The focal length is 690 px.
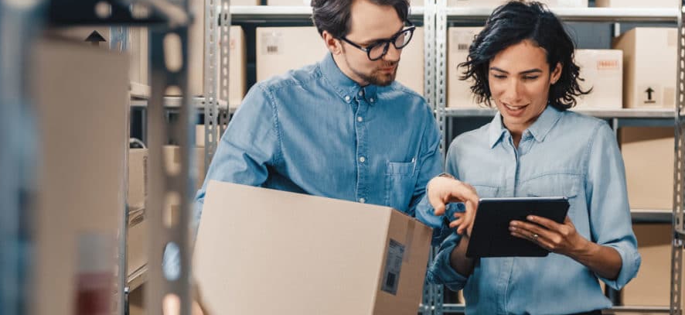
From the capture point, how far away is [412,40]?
2.80 meters

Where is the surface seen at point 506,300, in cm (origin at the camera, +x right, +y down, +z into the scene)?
(38, 34, 165)

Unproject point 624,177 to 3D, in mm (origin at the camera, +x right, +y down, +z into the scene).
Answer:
(674, 48, 1674)

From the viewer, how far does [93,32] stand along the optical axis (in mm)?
1587

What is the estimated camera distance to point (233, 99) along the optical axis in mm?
2875

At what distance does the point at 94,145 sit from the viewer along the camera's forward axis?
0.37 meters

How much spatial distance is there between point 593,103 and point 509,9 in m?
1.27

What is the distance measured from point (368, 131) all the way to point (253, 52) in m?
2.12

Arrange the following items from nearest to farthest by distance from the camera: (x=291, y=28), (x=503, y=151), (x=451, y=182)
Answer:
(x=451, y=182), (x=503, y=151), (x=291, y=28)

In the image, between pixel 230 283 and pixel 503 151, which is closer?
pixel 230 283

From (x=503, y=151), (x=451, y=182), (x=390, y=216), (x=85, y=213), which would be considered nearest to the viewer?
(x=85, y=213)

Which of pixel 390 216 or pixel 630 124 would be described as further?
pixel 630 124

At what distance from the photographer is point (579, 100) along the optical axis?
9.41 feet

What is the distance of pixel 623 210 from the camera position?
1600 millimetres

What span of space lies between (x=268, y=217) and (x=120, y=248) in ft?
3.52

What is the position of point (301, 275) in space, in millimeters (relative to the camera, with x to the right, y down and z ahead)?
(-64, 185, 1096)

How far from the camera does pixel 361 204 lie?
1.10 m

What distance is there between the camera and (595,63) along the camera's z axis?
2.88 m

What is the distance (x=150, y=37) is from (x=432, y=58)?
7.88 ft

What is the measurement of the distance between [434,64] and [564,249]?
141cm

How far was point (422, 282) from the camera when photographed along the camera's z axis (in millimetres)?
1206

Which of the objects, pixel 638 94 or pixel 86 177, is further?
pixel 638 94

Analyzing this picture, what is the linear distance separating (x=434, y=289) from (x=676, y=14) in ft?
4.92
